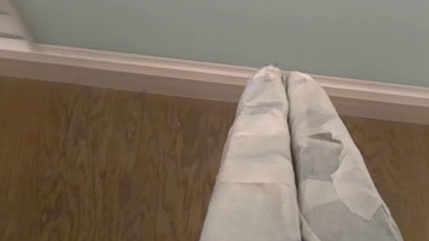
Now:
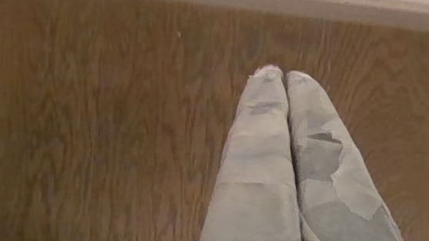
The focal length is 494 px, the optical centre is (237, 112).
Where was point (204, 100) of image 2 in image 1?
[200, 180]
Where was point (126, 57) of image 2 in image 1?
[131, 143]
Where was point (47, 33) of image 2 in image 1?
[62, 122]
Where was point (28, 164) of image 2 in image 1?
[36, 239]
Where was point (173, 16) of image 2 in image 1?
[174, 108]
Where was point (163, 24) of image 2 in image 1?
[164, 115]
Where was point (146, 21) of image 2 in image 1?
[150, 112]
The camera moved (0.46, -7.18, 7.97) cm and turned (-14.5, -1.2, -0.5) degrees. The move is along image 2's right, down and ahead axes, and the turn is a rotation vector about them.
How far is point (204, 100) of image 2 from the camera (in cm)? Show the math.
Same point in image 1: (200, 180)
Lens distortion: small
With the camera's turn undone = (200, 180) rotated by (14.5, 1.2, 0.5) degrees = (210, 54)
Shift in y = 54 - 100 = -46 px
Pixels from centre = 54 - 112 = -58 px
Depth = (focal length · move down - pixels from centre · move ahead) / shift = (494 · (-7.18) - (-58) · 7.97) / (-46) = (-3546.92 - (-462.26)) / (-46) = -3084.66 / (-46) = 67.1 cm
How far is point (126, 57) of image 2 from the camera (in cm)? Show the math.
Same point in image 1: (131, 143)
Lens distortion: small
With the camera's turn undone = (131, 143) rotated by (14.5, 1.2, 0.5) degrees = (140, 16)
Shift in y = 16 - 57 = -41 px
Pixels from centre = 16 - 112 = -96 px
Depth = (focal length · move down - pixels from centre · move ahead) / shift = (494 · (-7.18) - (-96) · 7.97) / (-41) = (-3546.92 - (-765.12)) / (-41) = -2781.8 / (-41) = 67.8 cm
